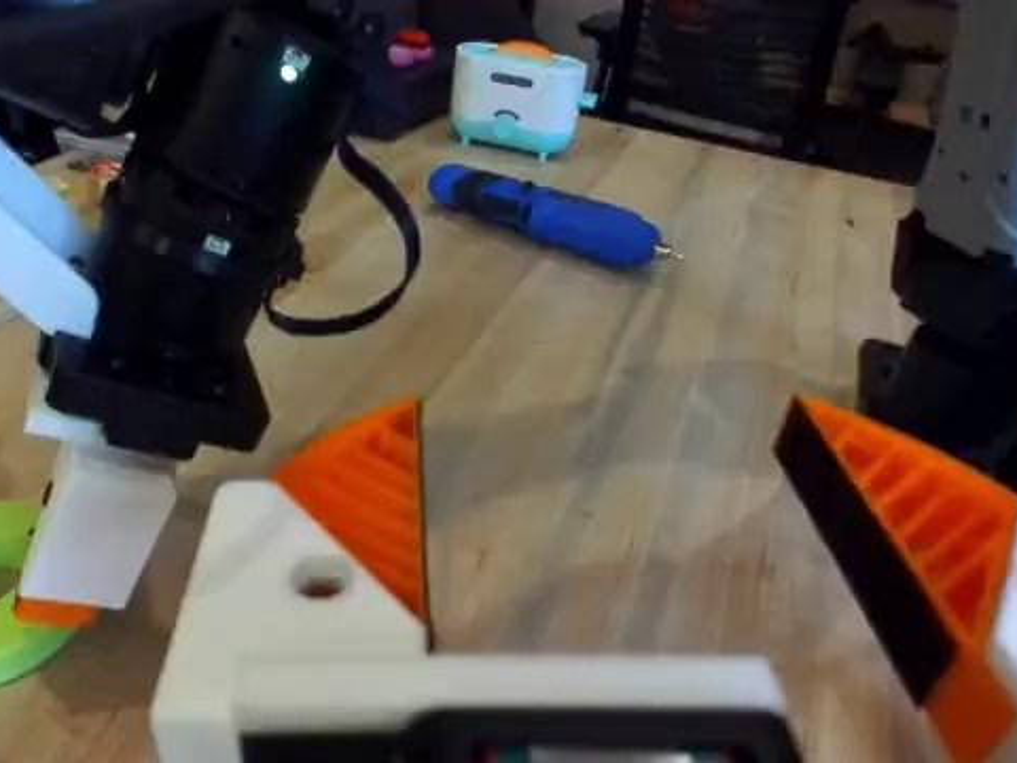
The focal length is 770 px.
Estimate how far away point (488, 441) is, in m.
0.439
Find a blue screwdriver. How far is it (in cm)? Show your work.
Pixel: (602, 232)
Edge pixels: (431, 176), (676, 258)
Size in the image = √((676 − 431)² + (258 − 176)²) = 258 px
True size ≈ 22.1 cm
Depth = focal length × true size / size in the image = 770 × 22.1 / 258 = 66.0 cm
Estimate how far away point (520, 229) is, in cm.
64.3
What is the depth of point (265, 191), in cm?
22.4
